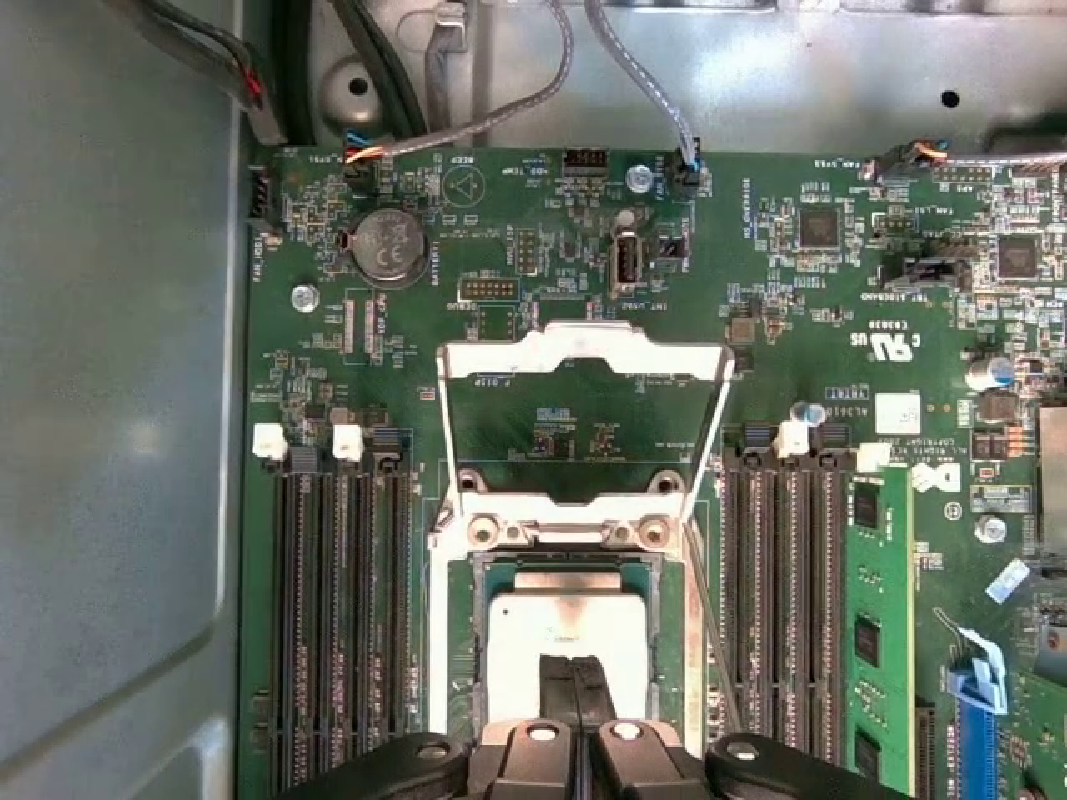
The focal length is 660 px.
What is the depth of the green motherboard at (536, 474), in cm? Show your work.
Physical size ≈ 22.7 cm
Opposite edges: (245, 474), (1054, 474)
Apparent size = 1054 − 245 = 809 px
Depth = focal length × physical size / apparent size = 660 × 22.7 / 809 = 18.5 cm
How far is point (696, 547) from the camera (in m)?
0.184
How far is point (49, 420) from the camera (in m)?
0.112
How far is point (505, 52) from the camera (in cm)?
20.6
